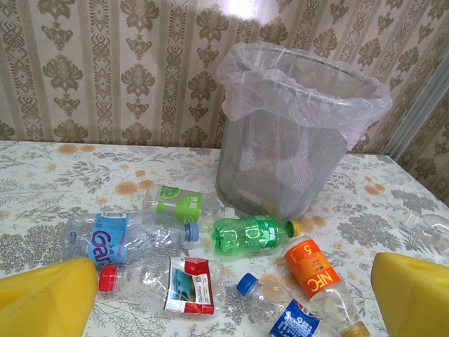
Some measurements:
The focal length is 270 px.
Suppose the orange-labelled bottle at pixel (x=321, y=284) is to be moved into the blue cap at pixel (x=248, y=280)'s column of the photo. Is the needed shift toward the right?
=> No
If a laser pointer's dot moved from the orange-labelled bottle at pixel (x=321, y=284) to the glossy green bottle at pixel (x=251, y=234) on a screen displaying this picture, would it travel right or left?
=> Left
